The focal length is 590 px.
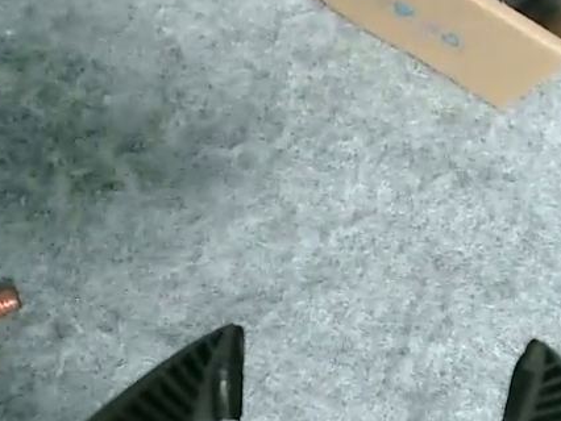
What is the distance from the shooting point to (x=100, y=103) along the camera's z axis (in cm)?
23.1

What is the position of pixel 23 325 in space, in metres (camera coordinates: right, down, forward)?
(-0.091, 0.041, 0.211)

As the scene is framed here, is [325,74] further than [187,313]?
Yes

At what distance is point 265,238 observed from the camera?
23.1 centimetres

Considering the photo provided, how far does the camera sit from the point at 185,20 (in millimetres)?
243

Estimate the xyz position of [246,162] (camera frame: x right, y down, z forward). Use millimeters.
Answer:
(-13, -19, 235)

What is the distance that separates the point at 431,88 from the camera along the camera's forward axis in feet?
0.84

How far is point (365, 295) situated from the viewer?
23.4cm

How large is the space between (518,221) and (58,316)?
0.19 metres

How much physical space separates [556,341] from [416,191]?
85 millimetres

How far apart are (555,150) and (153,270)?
7.02 inches

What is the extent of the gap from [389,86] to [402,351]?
11.0cm

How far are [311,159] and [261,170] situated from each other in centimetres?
2.1

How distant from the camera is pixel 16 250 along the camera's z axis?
21.6 cm

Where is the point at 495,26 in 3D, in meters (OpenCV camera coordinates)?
(0.077, -0.065, 0.214)

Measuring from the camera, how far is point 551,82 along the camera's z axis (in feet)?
0.87

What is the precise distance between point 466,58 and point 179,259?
0.454 ft

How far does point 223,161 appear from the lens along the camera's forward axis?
0.23 metres

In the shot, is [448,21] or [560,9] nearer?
[448,21]

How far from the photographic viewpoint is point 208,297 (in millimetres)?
223

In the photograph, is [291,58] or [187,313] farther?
[291,58]
